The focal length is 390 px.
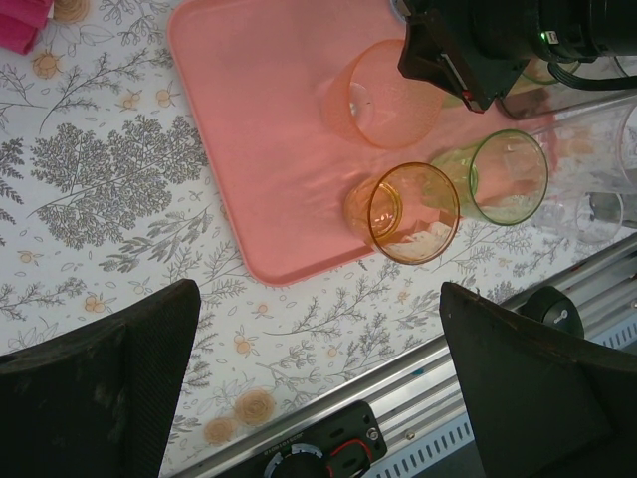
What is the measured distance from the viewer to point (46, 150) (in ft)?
1.073

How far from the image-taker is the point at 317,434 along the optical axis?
40.8 centimetres

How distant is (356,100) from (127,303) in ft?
0.957

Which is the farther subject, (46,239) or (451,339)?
(46,239)

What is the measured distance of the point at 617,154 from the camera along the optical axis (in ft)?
1.020

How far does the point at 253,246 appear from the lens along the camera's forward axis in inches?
14.80

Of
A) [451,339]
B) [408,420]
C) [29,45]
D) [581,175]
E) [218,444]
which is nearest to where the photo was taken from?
[451,339]

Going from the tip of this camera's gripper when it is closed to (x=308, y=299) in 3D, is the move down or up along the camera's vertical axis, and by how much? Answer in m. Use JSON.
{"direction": "down", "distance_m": 0.042}

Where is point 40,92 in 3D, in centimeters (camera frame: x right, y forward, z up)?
(-22.9, 32.2, 12.3)

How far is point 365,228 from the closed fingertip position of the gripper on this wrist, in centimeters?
17.5

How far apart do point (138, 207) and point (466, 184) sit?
0.288 meters

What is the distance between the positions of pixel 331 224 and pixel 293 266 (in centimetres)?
5.7

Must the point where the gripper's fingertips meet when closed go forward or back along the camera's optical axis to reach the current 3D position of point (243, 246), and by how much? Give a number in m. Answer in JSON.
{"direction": "forward", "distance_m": 0.223}

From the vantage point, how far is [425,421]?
45.0 cm

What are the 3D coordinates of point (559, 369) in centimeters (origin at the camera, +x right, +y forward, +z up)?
(4.7, 7.4, -2.5)

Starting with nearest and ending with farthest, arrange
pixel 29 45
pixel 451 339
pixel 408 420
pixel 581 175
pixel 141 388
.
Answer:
pixel 141 388
pixel 451 339
pixel 29 45
pixel 581 175
pixel 408 420

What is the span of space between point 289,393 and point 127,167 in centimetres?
27.1

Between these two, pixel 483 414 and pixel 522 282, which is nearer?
pixel 483 414

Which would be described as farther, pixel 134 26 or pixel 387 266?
pixel 387 266

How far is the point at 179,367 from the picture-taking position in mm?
128

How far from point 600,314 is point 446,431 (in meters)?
0.256

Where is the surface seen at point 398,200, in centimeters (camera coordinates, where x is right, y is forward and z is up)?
(8.6, 40.0, 4.0)

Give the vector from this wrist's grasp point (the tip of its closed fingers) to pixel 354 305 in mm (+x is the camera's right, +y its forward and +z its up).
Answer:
(41, 264, -50)

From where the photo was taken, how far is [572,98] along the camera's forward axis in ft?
1.130

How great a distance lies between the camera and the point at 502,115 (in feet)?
1.415

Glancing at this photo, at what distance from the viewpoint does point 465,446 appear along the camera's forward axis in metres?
0.468

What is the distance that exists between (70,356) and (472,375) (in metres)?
0.105
